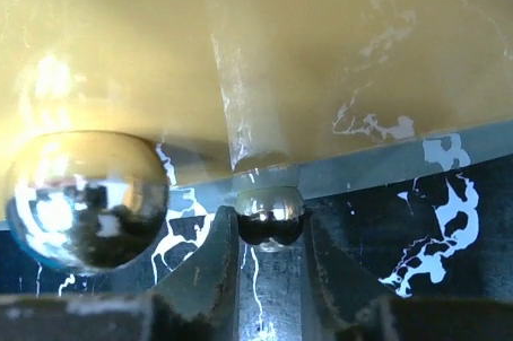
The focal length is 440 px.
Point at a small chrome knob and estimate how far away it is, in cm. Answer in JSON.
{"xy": [270, 212], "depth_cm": 13.0}
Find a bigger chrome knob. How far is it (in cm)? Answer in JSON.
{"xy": [86, 197], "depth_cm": 8.0}
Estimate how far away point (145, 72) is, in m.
0.077
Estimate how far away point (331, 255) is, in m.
0.101
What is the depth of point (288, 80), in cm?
8.6
